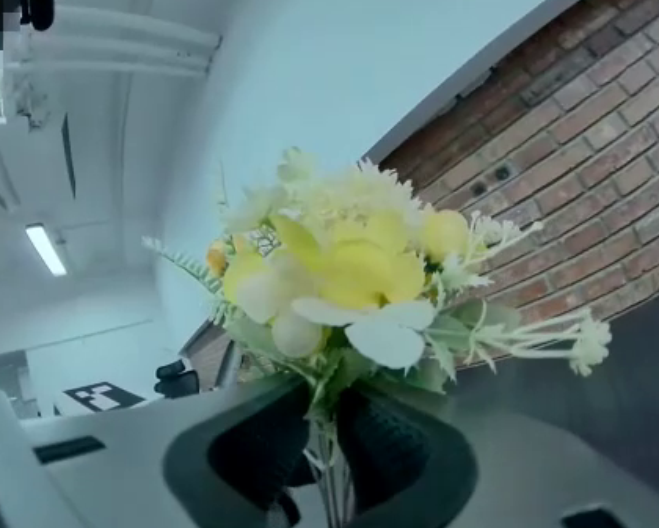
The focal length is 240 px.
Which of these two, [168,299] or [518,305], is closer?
[518,305]

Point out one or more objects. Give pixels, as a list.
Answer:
- blooms (350, 271)

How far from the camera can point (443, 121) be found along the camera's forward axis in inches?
22.18

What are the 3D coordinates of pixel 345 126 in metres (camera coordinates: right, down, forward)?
(0.049, -0.397, 0.626)

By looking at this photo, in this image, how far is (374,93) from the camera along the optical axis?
0.547m

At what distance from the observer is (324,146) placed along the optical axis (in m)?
0.691

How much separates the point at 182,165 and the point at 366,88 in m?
1.689

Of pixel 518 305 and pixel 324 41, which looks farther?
pixel 324 41

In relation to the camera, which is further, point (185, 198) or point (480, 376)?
point (185, 198)

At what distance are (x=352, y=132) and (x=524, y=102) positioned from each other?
46.4 cm

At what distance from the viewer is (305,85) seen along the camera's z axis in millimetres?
697

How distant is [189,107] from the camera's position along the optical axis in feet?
4.711

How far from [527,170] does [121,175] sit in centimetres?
306.2

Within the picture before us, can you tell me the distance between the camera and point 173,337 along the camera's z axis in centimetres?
309.5

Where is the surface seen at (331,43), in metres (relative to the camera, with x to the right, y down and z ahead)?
(0.011, -0.707, 0.593)

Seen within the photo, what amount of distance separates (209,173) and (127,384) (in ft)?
11.465

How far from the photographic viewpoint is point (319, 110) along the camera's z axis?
2.228 ft

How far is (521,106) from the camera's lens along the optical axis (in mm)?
423
